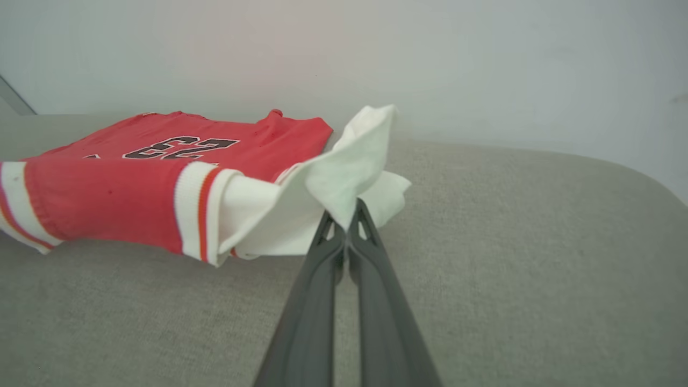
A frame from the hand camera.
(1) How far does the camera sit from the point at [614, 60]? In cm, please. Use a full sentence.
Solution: The z-distance from the camera to the point at [614, 60] is 34 cm.
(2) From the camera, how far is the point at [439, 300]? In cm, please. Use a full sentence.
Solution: By my estimate, the point at [439, 300] is 18 cm from the camera.
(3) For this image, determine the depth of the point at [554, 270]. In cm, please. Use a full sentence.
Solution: Measured from the camera, the point at [554, 270] is 20 cm away.
